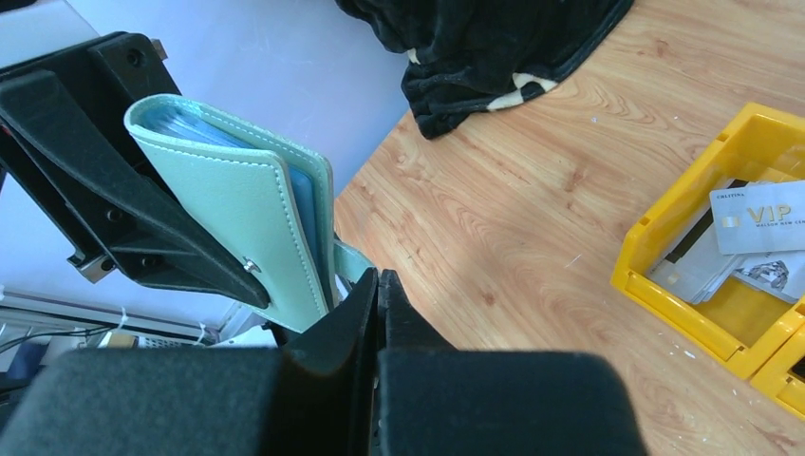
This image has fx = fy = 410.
Suppose the card holder located at (250, 182) gets bumped leftward in the photo. Does that move it toward the centre?
no
Turning the camera which way, left or right, would succeed in moving the card holder located at (250, 182) toward the centre of the frame?
left
